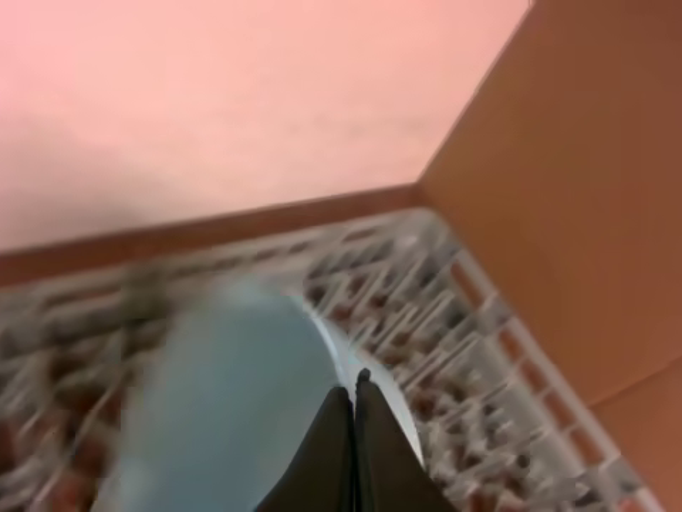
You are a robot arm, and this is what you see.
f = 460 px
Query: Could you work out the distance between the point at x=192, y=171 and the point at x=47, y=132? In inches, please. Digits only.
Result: 6
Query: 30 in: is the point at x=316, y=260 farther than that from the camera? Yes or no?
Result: no
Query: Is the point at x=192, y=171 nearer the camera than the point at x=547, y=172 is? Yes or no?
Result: yes
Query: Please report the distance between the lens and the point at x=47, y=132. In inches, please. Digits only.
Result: 15
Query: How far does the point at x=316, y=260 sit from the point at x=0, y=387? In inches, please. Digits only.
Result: 12
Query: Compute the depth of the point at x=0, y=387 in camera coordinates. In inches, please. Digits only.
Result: 14
